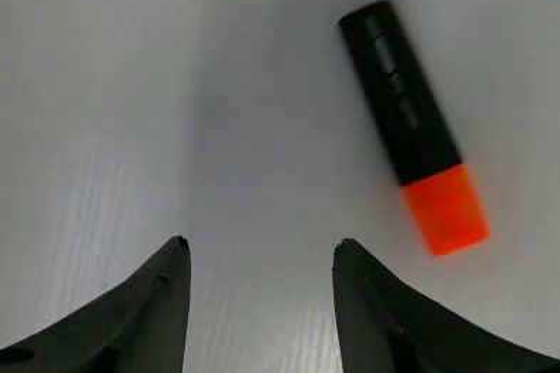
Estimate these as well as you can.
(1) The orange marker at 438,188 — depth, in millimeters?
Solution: 220 millimeters
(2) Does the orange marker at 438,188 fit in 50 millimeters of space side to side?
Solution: Yes
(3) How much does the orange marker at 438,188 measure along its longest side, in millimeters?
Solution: 104 millimeters
